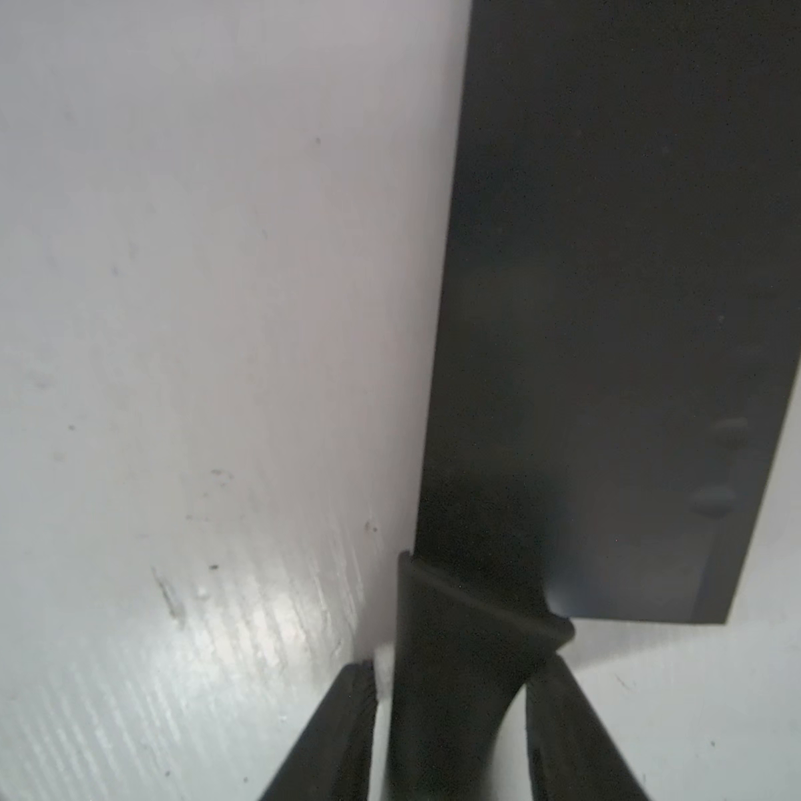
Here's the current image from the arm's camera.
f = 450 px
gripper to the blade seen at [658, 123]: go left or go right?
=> right
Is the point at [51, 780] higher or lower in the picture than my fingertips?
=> lower
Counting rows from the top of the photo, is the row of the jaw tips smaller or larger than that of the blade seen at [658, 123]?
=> larger
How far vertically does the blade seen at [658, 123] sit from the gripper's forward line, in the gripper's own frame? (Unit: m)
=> 0.094 m up
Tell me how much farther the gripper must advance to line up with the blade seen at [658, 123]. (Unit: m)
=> roughly 0.023 m
